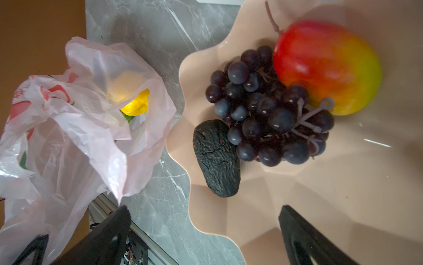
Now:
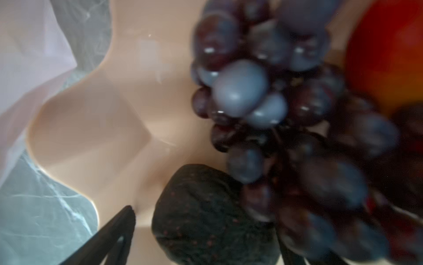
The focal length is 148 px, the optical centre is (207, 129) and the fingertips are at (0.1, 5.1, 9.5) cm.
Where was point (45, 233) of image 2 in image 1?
[166, 198]
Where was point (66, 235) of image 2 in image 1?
[174, 199]
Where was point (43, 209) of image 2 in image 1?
[165, 184]
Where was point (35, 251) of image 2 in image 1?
[162, 208]
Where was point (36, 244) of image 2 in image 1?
[162, 204]
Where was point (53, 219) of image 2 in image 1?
[168, 190]
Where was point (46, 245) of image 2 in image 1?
[166, 205]
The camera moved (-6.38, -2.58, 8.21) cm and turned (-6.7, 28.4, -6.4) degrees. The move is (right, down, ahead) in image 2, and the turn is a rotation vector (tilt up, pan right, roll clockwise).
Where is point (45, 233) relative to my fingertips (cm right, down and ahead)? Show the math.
Same point in image 1: (166, 198)
Lens distortion: small
Without the rotation = (166, 198) rotated by (6.7, -28.4, 6.4) degrees = (60, 186)
Parallax in y = 186 − 233 = -47 px
Pixels from centre = 186 − 129 = 57 px
Depth = (focal length × move down − pixels from centre × move ahead) ÷ parallax = (148 × (-2.58) − 57 × 8.21) ÷ (-47) = (-381.84 − 467.97) ÷ (-47) = -849.81 ÷ (-47) = 18.1 cm
Right of the camera ≈ -19.7 cm
Down from the camera ≈ 11.9 cm
Offset = (right, down, depth) − fingertips = (-19.7, 11.9, 18.1) − (0.1, 5.1, 9.5) = (-19.8, 6.8, 8.6) cm
Between the fingers? no
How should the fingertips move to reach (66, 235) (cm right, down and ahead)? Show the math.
Same point in image 1: (174, 199)
Lens distortion: small
Without the rotation = (174, 199) rotated by (6.7, -28.4, 6.4) degrees = (74, 186)
Parallax in y = 186 − 235 = -49 px
Pixels from centre = 186 − 129 = 57 px
Depth = (focal length × move down − pixels from centre × move ahead) ÷ parallax = (148 × (-2.58) − 57 × 8.21) ÷ (-49) = (-381.84 − 467.97) ÷ (-49) = -849.81 ÷ (-49) = 17.3 cm
Right of the camera ≈ -16.4 cm
Down from the camera ≈ 11.6 cm
Offset = (right, down, depth) − fingertips = (-16.4, 11.6, 17.3) − (0.1, 5.1, 9.5) = (-16.5, 6.5, 7.8) cm
Between the fingers? no
